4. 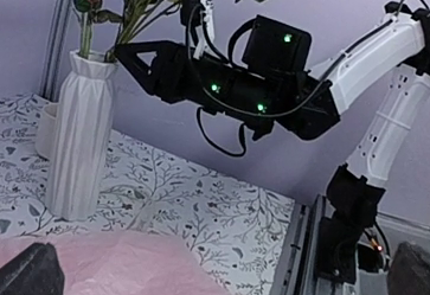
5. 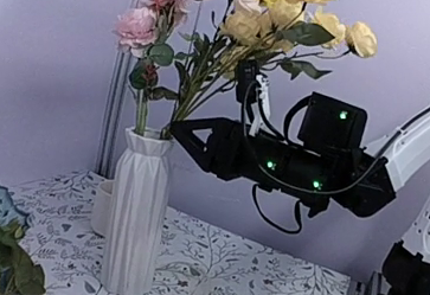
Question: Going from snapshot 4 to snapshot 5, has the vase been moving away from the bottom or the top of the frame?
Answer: the top

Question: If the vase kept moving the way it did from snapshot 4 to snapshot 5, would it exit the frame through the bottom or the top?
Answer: the bottom

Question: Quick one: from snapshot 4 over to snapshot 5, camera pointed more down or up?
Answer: up

